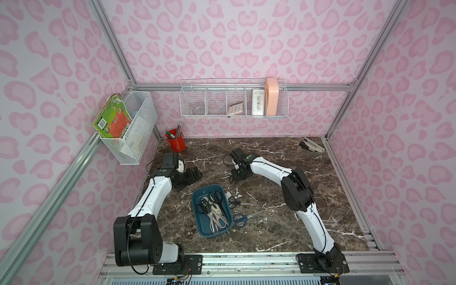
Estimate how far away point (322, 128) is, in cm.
122.9
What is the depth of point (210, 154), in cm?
114.2
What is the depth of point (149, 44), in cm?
83.0
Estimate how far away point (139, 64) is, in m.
0.895
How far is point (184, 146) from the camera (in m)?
1.190
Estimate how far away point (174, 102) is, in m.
1.066
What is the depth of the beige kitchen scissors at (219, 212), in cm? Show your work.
Physical span ≈ 15.8 cm
Opposite edges: (209, 200), (229, 225)
Span in pixels = √((229 − 209)² + (225 − 200)²) = 32 px
Focal length ≈ 180 px
Distance from the camera = focal length × physical span ÷ span in pixels = 180 × 15.8 ÷ 32 = 88.9 cm
